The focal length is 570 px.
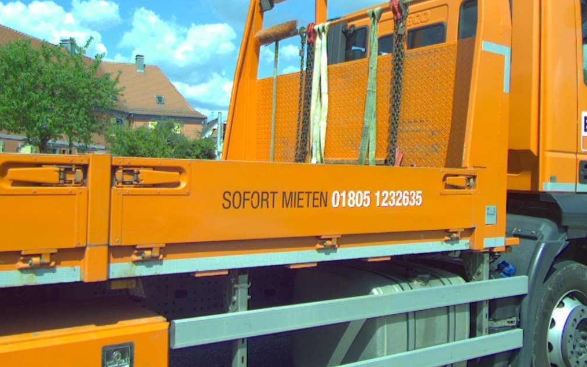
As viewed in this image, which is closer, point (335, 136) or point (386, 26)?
point (386, 26)

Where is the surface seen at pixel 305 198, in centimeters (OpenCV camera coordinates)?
(5, 6, 246)

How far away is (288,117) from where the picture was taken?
16.0 ft

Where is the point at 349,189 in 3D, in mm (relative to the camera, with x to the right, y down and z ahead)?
(246, 25, 2618)

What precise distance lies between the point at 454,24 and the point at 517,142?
34.9 inches

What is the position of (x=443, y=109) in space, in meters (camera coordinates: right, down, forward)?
(0.91, -0.44, 3.69)

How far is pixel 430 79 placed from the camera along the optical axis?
377 centimetres

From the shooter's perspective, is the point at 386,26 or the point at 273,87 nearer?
the point at 386,26

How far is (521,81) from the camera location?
3937mm

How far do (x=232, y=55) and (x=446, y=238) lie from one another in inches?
106

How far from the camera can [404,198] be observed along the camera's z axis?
2862mm

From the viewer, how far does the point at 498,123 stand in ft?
13.2

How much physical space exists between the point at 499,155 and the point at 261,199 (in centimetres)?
236

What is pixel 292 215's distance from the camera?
2423mm

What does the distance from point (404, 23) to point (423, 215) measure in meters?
1.69

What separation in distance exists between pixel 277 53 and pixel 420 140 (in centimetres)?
156

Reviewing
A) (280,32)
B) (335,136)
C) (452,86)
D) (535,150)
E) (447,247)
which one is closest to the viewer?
(447,247)

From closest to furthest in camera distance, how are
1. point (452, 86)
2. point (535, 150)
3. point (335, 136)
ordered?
point (452, 86) < point (535, 150) < point (335, 136)

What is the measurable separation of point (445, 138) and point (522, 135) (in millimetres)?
612

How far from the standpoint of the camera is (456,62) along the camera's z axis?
3653 mm

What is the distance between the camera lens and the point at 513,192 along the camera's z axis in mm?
4253

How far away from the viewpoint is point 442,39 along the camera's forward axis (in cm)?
443
